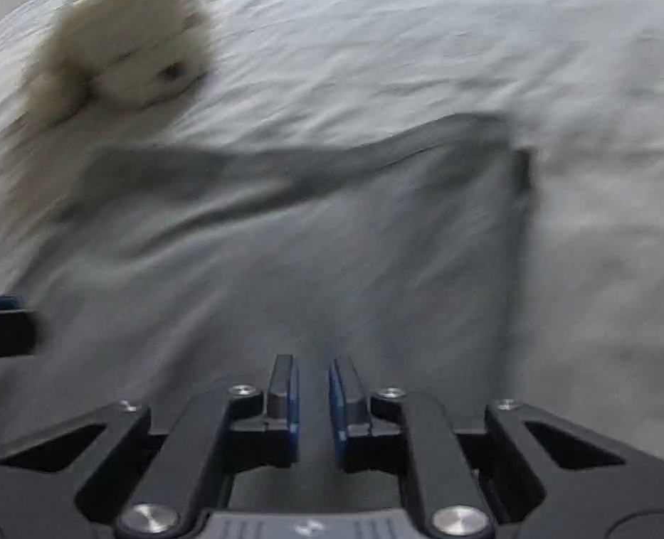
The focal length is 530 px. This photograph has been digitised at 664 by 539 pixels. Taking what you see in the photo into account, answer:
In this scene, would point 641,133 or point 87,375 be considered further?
point 641,133

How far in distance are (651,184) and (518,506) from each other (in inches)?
8.13

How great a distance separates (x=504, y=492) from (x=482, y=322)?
10.8 centimetres

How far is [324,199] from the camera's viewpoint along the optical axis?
25.0 cm

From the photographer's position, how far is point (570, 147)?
24.8 cm

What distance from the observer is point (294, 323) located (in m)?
0.20

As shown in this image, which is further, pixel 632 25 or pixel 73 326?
pixel 632 25

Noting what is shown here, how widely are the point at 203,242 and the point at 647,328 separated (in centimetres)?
19.7

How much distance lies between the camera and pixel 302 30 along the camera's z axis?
0.43m

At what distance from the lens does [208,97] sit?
0.39 meters

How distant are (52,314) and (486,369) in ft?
0.68

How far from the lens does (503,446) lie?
7.8 cm

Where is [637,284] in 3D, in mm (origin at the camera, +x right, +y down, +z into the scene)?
(123, 7, 187)

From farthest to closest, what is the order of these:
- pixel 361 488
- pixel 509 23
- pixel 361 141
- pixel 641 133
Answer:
pixel 509 23 > pixel 361 141 > pixel 641 133 > pixel 361 488

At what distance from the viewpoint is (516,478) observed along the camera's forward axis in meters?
0.07

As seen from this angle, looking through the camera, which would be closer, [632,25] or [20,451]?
[20,451]

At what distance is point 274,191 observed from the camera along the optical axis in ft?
0.86

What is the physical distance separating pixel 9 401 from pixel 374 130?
0.805 feet

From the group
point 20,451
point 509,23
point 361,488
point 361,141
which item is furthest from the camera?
point 509,23

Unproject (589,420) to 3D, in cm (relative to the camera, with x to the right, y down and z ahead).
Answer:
(8.8, 5.2, 16.1)

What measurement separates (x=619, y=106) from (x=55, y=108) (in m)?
0.46

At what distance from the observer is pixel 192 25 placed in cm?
40.2

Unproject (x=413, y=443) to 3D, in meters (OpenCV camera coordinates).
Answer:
(0.013, 0.027, 0.078)
